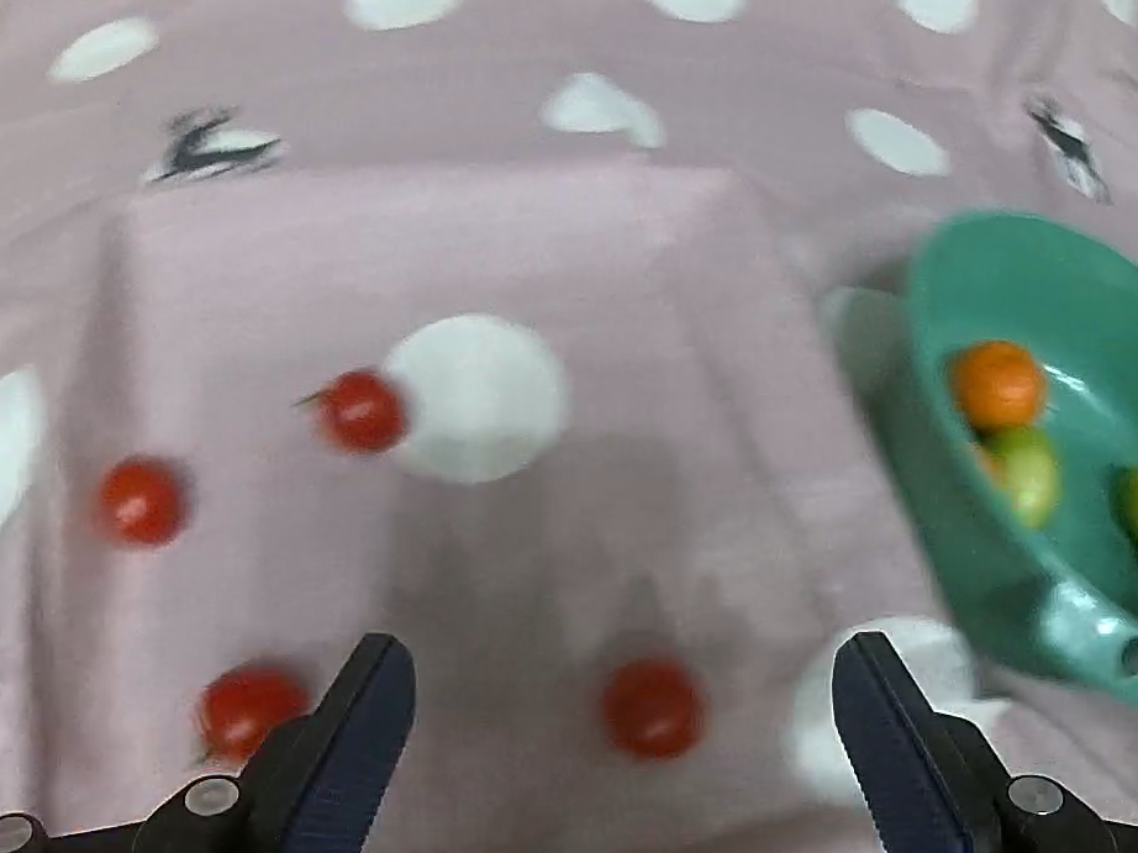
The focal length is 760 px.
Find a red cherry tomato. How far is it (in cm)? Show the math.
Pixel: (652, 707)
Opposite edges: (602, 709), (702, 709)
Size in pixels = 702 - 602 = 100 px
Real size: about 2.8 cm
Depth = focal length * real size / size in pixels = 760 * 2.8 / 100 = 21.3 cm
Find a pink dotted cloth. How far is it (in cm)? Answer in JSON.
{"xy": [509, 66], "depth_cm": 38.9}
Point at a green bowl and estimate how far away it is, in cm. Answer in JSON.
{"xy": [1070, 601], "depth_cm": 18.2}
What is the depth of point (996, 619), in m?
0.215
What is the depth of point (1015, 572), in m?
0.197
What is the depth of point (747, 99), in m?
0.421
